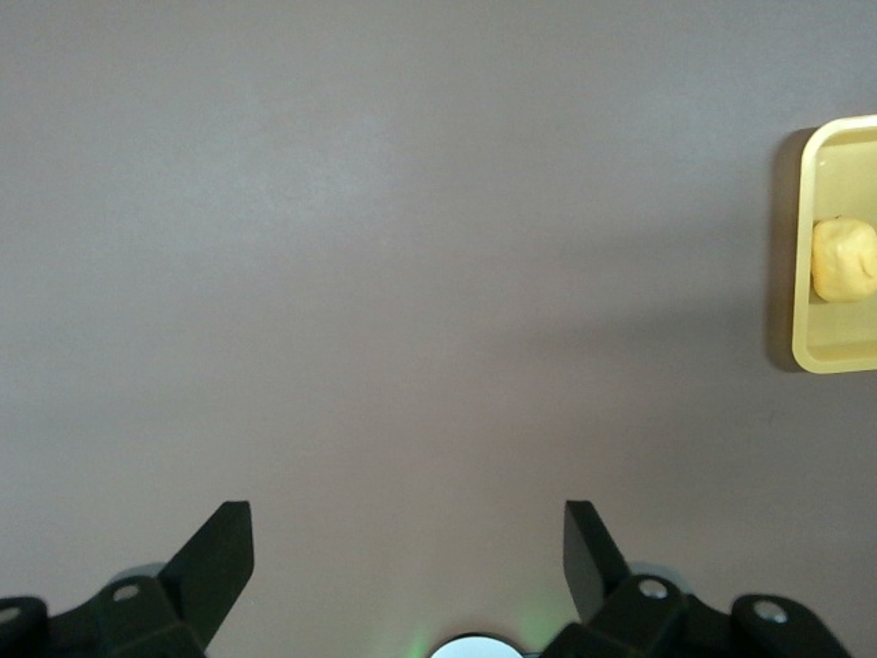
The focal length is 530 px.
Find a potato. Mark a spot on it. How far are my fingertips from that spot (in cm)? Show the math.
Where the fingertips would meet: pixel (409, 535), depth ≈ 16.4 cm
Potato: pixel (846, 259), depth ≈ 52.3 cm
Forward = object depth − fingertip depth = 52.3 − 16.4 = 35.9 cm
Right of the fingertips ≈ 41.1 cm
Down from the fingertips ≈ -13.7 cm
Total distance = √(forward² + right² + down²) = √(35.9² + 41.1² + (-13.7)²) = 56.3 cm
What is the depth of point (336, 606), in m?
0.673
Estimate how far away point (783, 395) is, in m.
0.591
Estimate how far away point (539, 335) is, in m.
0.593
